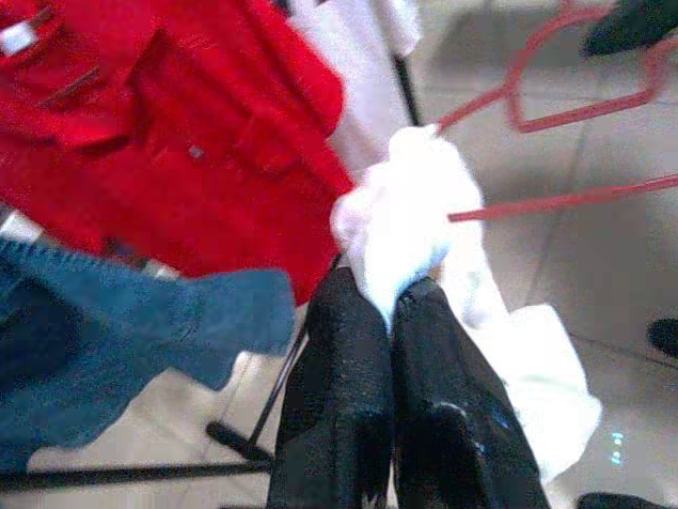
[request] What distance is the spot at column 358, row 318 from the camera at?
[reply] Depth: 2.8 inches.
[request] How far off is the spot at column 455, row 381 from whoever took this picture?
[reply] I'd say 2.4 inches.
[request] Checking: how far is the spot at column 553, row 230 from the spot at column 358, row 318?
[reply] That's roughly 34.6 inches.
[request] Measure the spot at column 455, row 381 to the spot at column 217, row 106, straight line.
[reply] Around 17.8 inches, point to point.
